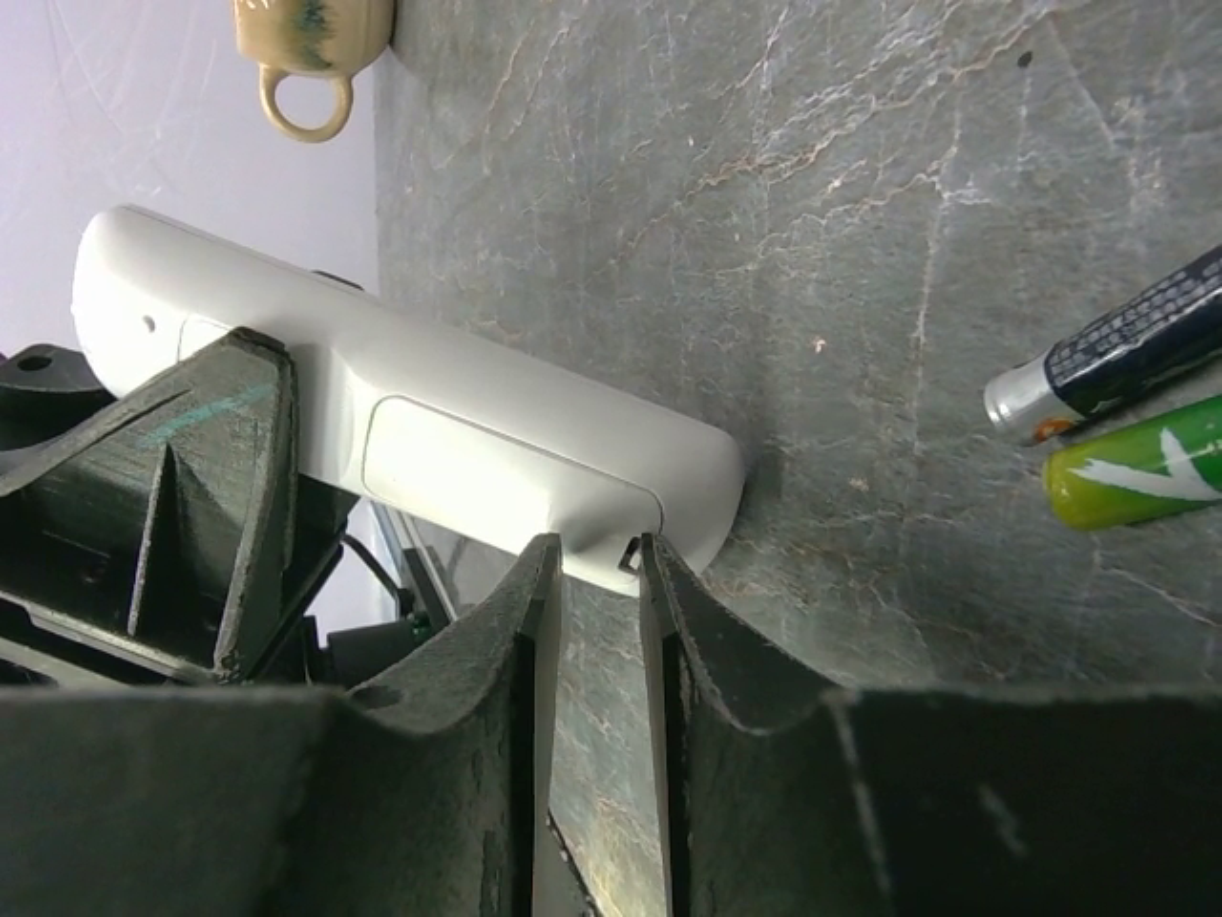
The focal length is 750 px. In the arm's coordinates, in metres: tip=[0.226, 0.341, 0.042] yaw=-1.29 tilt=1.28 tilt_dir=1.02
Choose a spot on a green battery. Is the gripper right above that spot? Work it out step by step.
Green battery: pixel (1152, 469)
Where the gripper would land: (596, 551)
Error right in the image ~ 0.089 m
Error up in the image ~ 0.023 m
Image right, in the arm's axes = (cos(yaw), sin(yaw)) = (cos(-1.29), sin(-1.29)) = (0.277, -0.961)
Image up, in the arm's axes = (-sin(yaw), cos(yaw)) = (0.961, 0.277)
Move = error right * image right + error up * image up = 0.089 * (0.277, -0.961) + 0.023 * (0.961, 0.277) = (0.047, -0.079) m
New position = tip + move = (0.226, 0.341) + (0.047, -0.079) = (0.273, 0.262) m
Distance to move = sqrt(0.047**2 + (-0.079)**2) = 0.092 m
Lined up (within 0.02 m)? 0.092 >= 0.02, so no
